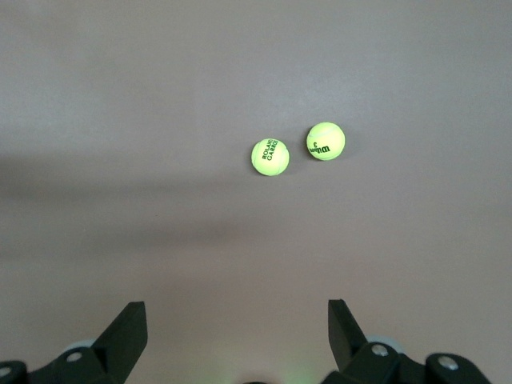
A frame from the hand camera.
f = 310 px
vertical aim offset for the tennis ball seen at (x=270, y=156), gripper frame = Up 3.1 inches.
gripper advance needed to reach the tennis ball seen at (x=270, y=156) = 15.3 inches.
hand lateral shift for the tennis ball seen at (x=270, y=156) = Right 1.5 inches.
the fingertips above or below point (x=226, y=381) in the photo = Above.
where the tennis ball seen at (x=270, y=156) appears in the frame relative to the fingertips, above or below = Above.
